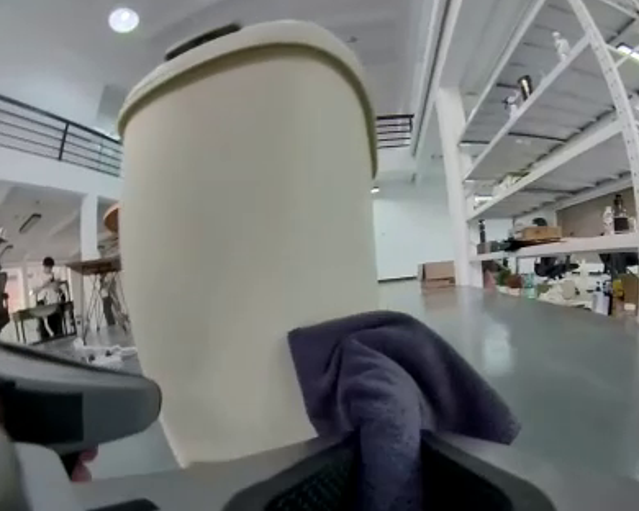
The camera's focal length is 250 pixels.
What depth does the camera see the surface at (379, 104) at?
6.68 metres
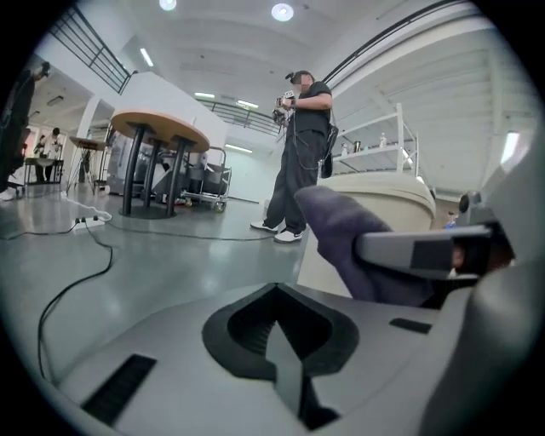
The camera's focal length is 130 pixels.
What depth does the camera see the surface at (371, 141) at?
1.51 metres
